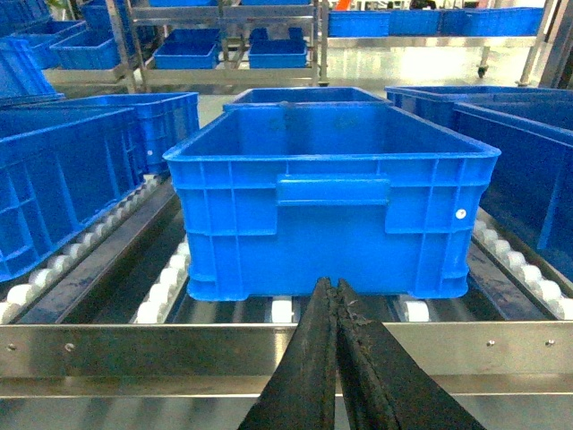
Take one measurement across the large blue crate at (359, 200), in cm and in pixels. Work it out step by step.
True span ≈ 28.9 cm
Edges: (181, 202), (478, 199)
Span in pixels = √((478 − 181)² + (202 − 199)²) = 297 px
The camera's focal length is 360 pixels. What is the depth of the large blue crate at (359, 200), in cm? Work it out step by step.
Depth = focal length × true span / span in pixels = 360 × 28.9 / 297 = 35.0 cm
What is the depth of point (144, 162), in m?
0.808
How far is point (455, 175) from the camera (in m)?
0.333
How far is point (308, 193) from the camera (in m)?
0.324
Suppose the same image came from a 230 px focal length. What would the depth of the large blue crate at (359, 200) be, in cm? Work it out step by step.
Depth = focal length × true span / span in pixels = 230 × 28.9 / 297 = 22.4 cm
